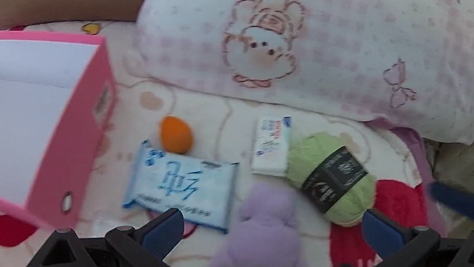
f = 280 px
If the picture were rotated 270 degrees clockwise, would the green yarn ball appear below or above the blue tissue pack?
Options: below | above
above
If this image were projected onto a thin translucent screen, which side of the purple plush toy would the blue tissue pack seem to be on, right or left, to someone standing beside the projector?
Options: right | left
left
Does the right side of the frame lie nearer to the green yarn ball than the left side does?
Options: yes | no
yes
